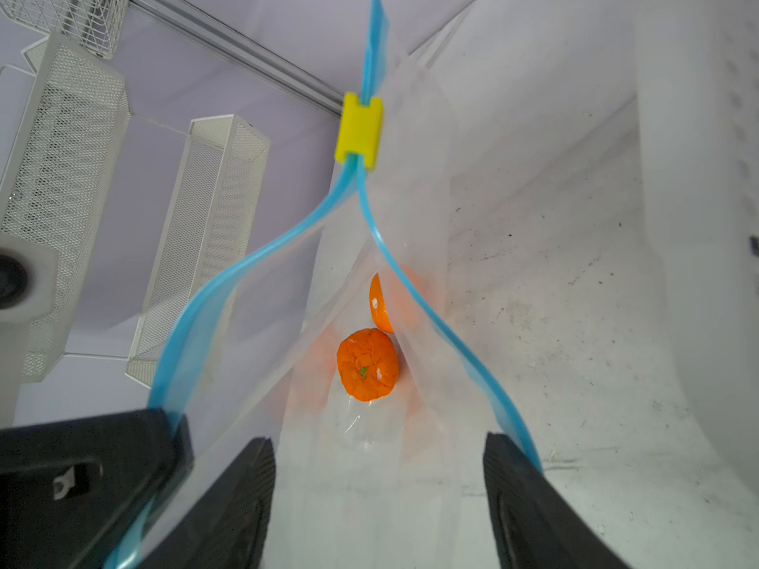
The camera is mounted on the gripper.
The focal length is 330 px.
**Question:** Distance from the jaw tips to the orange toy fruit located at 369,371 along the approach axis? Reply in plain English.
**Answer:** About 6.3 inches.

**Question:** Measure the sideways offset of the orange toy fruit located at 369,371 from the jaws. Reply in plain English.
**Answer:** Maybe 0.1 inches left.

